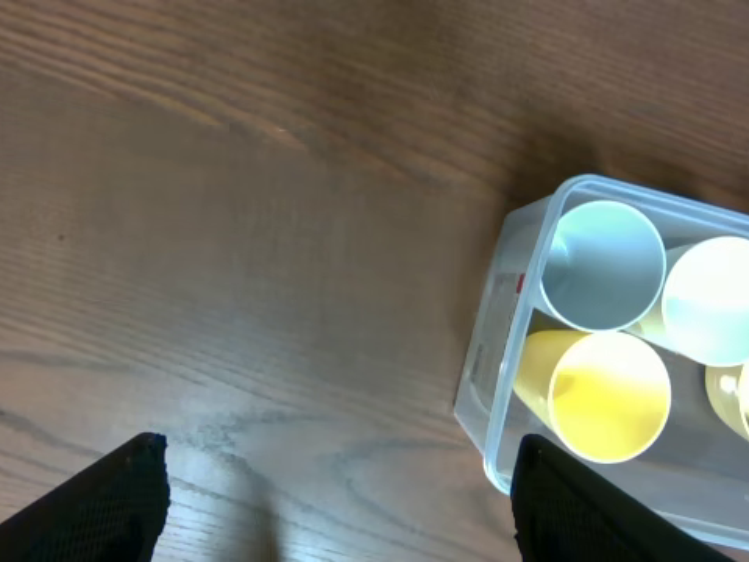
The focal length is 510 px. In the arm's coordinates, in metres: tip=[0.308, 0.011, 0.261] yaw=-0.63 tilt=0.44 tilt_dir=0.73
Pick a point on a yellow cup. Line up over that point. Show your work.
Yellow cup: pixel (590, 384)
Going straight down, the gripper lands at: (295, 319)
Gap right in the image ≈ 0.187 m
Gap up in the image ≈ -0.036 m
Image right, in the arm's axes = (cos(yaw), sin(yaw)) = (cos(-0.63), sin(-0.63)) = (0.808, -0.589)
Image up, in the arm's axes = (-sin(yaw), cos(yaw)) = (0.589, 0.808)
Move = gap right × image right + gap up × image up = 0.187 × (0.808, -0.589) + (-0.036) × (0.589, 0.808) = (0.130, -0.139) m
Goal = tip + move = (0.308, 0.011) + (0.130, -0.139) = (0.438, -0.128) m
Length of the move = √(0.130² + (-0.139)²) = 0.190 m
Lined up already (within 0.02 m)? 0.190 ≥ 0.02, so no
